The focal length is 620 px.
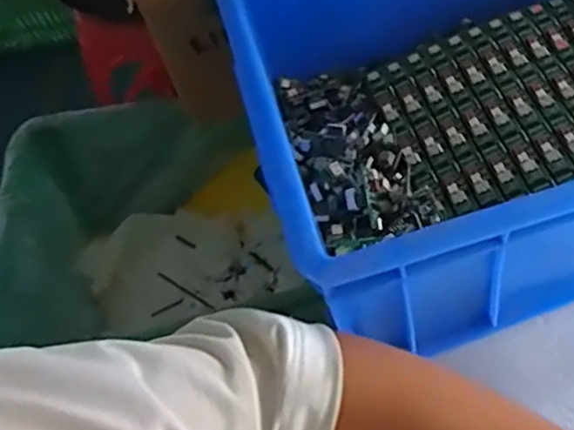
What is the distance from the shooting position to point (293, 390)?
233mm

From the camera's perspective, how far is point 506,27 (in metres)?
0.414

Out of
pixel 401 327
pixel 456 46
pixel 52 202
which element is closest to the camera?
pixel 401 327

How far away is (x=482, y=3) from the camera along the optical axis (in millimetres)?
480

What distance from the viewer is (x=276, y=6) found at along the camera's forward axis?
438 millimetres

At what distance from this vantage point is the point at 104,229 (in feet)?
4.028

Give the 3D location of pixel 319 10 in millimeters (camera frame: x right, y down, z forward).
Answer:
(25, -153, 453)

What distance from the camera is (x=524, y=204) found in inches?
10.35

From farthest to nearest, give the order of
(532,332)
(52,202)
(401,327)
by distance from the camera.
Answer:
(52,202)
(532,332)
(401,327)

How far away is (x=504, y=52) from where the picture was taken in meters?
0.406

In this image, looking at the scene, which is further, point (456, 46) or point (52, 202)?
point (52, 202)

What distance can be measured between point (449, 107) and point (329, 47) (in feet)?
0.406

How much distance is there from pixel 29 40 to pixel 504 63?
6.016 ft

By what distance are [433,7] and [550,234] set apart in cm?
21.4

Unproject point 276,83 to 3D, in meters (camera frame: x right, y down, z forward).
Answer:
(-0.006, -0.103, 0.481)

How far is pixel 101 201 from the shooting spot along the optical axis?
3.941 ft

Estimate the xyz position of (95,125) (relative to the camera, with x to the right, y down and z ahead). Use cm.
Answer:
(-31.8, -15.7, 111.4)

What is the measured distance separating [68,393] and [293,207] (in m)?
0.121

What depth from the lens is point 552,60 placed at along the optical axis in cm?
39.2

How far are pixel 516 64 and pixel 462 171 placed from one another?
8.9cm

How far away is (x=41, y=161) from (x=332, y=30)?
31.67 inches
